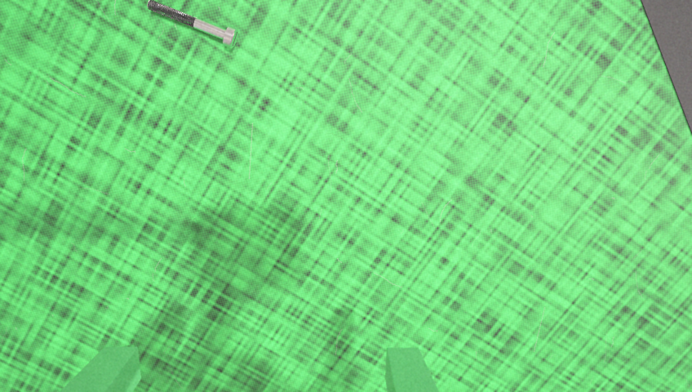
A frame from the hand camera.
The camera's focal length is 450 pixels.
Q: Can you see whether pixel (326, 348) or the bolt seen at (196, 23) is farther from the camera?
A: That would be pixel (326, 348).
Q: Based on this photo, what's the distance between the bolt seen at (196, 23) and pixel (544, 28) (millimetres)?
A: 131mm
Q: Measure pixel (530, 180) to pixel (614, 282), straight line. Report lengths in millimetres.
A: Around 63mm.
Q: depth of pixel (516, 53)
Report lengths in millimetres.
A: That's 173mm.
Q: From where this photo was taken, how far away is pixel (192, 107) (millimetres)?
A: Close to 176mm.
